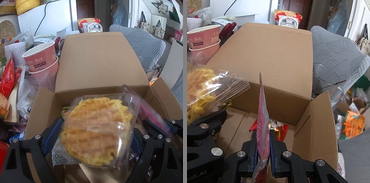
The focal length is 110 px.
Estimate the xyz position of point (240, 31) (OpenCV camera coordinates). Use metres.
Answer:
(-0.108, -0.188, 0.281)

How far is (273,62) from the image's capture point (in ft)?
0.716

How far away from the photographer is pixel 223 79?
98 millimetres

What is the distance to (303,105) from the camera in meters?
0.192

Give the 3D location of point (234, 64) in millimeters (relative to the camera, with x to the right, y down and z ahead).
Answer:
(-88, -56, 205)

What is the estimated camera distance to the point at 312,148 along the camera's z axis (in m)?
0.117

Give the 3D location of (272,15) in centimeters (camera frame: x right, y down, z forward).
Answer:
(-2.0, -54.1, 64.3)

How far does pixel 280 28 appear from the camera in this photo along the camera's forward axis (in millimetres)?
302

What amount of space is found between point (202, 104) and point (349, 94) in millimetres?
1958

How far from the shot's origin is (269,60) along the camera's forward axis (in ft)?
0.722

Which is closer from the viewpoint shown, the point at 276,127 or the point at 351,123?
the point at 276,127

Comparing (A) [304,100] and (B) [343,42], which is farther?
(B) [343,42]

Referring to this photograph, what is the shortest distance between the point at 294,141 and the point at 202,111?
176 mm

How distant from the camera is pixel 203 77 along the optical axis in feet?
0.301

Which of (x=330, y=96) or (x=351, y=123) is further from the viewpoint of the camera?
(x=351, y=123)

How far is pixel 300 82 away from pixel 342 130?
111.7 cm

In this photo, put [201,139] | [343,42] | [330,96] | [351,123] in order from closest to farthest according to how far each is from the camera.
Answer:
[201,139]
[330,96]
[343,42]
[351,123]

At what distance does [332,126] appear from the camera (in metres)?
0.106

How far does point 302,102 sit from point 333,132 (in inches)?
3.66

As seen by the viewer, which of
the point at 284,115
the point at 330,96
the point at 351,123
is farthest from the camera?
the point at 351,123

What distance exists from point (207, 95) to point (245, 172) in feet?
0.236

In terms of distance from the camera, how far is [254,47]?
239 millimetres

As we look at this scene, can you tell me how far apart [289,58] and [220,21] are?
384 mm
